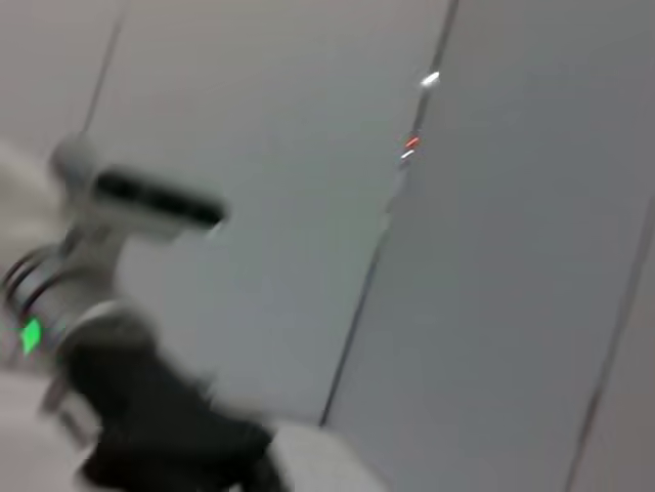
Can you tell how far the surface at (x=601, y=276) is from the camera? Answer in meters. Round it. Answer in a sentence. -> Measured from the camera, the surface at (x=601, y=276) is 0.62 m away.
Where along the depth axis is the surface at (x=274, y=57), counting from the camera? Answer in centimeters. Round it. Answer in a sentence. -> The surface at (x=274, y=57) lies at roughly 86 cm from the camera.
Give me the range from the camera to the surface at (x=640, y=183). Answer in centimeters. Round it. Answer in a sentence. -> The camera is separated from the surface at (x=640, y=183) by 61 cm.
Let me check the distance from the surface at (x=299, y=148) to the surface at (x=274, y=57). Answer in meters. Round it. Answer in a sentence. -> The 3D distance between the surface at (x=299, y=148) and the surface at (x=274, y=57) comes to 0.13 m.
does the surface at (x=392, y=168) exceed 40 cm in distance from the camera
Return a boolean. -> true
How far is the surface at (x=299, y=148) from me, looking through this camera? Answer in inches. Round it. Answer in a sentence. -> In this image, the depth of the surface at (x=299, y=148) is roughly 35 in.
